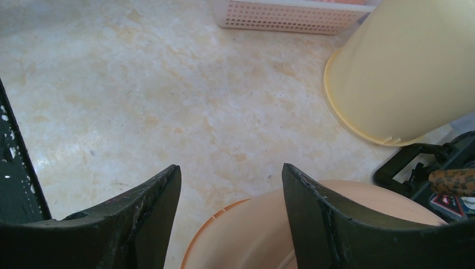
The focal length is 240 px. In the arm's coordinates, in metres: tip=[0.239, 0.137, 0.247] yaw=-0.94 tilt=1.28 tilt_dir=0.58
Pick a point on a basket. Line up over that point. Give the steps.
Basket: pixel (302, 16)
Going straight down, the gripper lands at: (206, 210)
Error right in the image ≈ 0.166 m
Error up in the image ≈ 0.361 m
Image right, in the arm's axes = (cos(yaw), sin(yaw)) = (cos(-0.94), sin(-0.94)) = (0.590, -0.808)
Image up, in the arm's axes = (-sin(yaw), cos(yaw)) = (0.808, 0.590)
Move = error right * image right + error up * image up = 0.166 * (0.590, -0.808) + 0.361 * (0.808, 0.590) = (0.390, 0.079) m
Target = tip + move = (0.239, 0.137) + (0.390, 0.079) = (0.629, 0.216) m
Distance to move = sqrt(0.390^2 + 0.079^2) = 0.398 m
Lined up already (within 0.02 m)? 0.398 >= 0.02, so no
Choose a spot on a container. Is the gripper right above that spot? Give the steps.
Container: pixel (400, 78)
Going straight down, the gripper lands at: (206, 210)
Error right in the image ≈ 0.250 m
Error up in the image ≈ 0.164 m
Image right, in the arm's axes = (cos(yaw), sin(yaw)) = (cos(-0.94), sin(-0.94)) = (0.590, -0.808)
Image up, in the arm's axes = (-sin(yaw), cos(yaw)) = (0.808, 0.590)
Move = error right * image right + error up * image up = 0.250 * (0.590, -0.808) + 0.164 * (0.808, 0.590) = (0.280, -0.105) m
Target = tip + move = (0.239, 0.137) + (0.280, -0.105) = (0.519, 0.032) m
Distance to move = sqrt(0.280^2 + (-0.105)^2) = 0.299 m
Lined up (within 0.02 m)? 0.299 >= 0.02, so no
